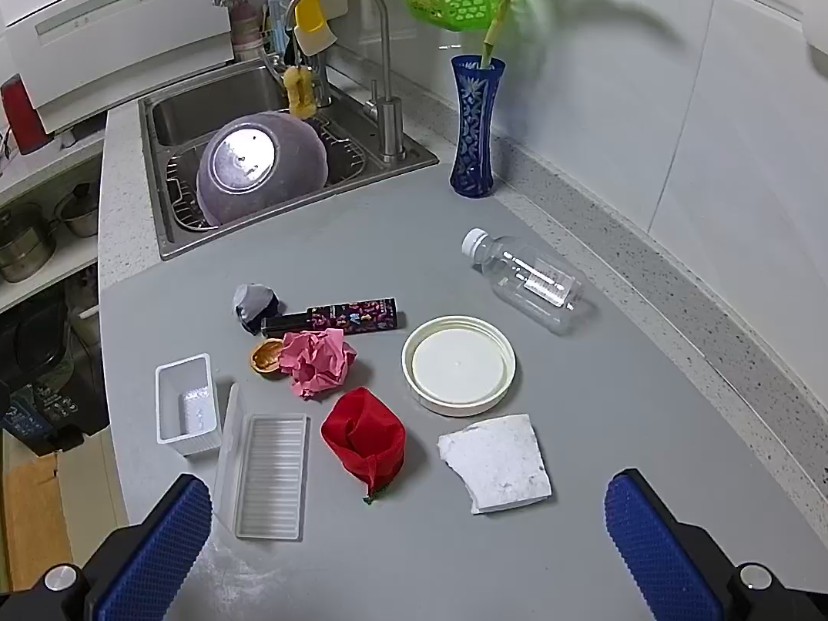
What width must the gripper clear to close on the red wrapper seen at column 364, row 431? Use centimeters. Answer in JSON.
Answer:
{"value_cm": 5.1}
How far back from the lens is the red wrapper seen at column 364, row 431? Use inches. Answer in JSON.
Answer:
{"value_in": 12.7}
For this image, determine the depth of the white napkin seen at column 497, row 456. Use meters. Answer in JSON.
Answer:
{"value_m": 0.335}
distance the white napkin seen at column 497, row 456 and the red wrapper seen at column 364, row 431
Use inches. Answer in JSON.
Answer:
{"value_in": 3.9}
